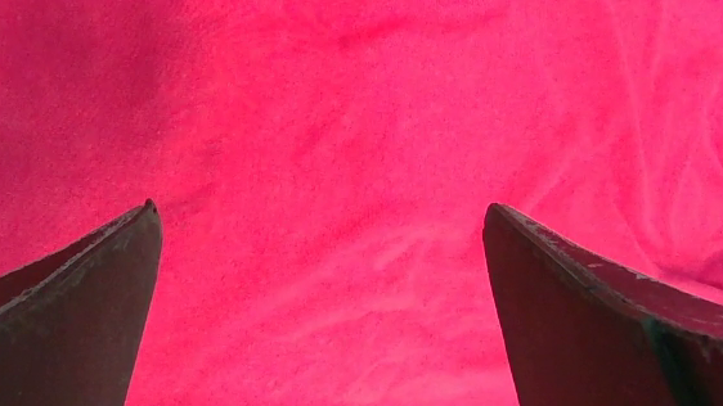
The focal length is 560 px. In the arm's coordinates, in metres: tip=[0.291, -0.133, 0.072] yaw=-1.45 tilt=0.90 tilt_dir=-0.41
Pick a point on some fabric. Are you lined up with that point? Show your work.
Fabric: pixel (333, 43)
Going straight down, the gripper lands at: (232, 183)
Offset right in the picture ~ 0.042 m
Offset up in the picture ~ 0.050 m
Picture right, in the arm's axes = (cos(yaw), sin(yaw)) = (cos(-1.45), sin(-1.45)) = (0.121, -0.993)
Picture up, in the arm's axes = (-sin(yaw), cos(yaw)) = (0.993, 0.121)
Move = offset right * picture right + offset up * picture up = 0.042 * (0.121, -0.993) + 0.050 * (0.993, 0.121) = (0.055, -0.036) m
New position = tip + move = (0.291, -0.133) + (0.055, -0.036) = (0.346, -0.169) m
Distance to move = sqrt(0.055**2 + (-0.036)**2) = 0.066 m
Lined up (within 0.02 m)? 0.066 >= 0.02, so no
